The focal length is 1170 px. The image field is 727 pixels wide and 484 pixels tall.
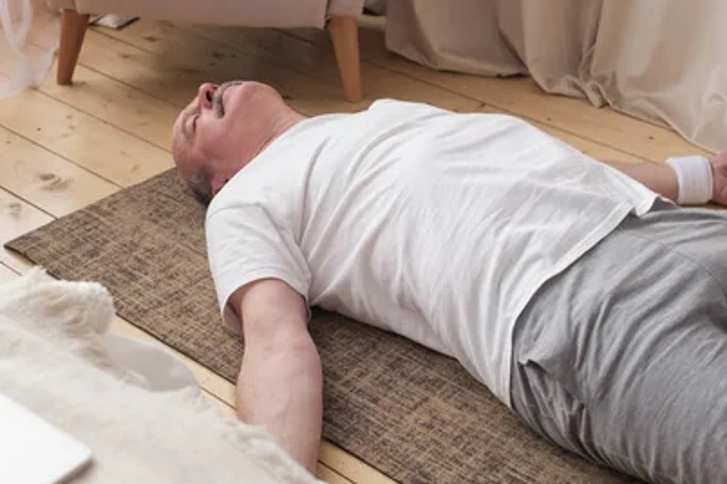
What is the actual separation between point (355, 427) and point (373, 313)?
0.20 metres

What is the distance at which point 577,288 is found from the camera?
1.49 m

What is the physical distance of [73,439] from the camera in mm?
725

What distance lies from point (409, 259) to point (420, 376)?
192mm

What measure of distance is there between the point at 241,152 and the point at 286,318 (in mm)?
387

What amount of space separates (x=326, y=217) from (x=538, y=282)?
1.17 ft

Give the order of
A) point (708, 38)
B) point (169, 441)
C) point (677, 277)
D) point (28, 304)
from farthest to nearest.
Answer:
1. point (708, 38)
2. point (677, 277)
3. point (28, 304)
4. point (169, 441)

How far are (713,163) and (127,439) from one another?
5.23 feet

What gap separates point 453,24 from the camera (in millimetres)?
2765

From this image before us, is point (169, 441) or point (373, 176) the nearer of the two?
point (169, 441)

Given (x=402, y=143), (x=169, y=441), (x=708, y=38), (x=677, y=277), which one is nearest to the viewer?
(x=169, y=441)

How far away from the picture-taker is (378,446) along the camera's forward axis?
1.60m

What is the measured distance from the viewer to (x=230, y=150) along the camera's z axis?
74.3 inches

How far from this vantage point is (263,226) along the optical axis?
1692mm

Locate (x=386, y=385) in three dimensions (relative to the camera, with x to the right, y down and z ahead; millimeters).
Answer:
(33, 209, 1701)

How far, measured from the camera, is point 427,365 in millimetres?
1739

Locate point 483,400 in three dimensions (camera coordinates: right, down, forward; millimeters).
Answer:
(172, 226, 1672)

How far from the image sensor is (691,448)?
134 cm

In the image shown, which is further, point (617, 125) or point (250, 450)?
point (617, 125)

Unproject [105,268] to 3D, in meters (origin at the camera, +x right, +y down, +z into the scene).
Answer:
(-0.43, 0.04, 1.97)

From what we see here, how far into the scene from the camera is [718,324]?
1.44 meters

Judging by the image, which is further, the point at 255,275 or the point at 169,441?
the point at 255,275

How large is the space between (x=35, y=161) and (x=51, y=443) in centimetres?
170
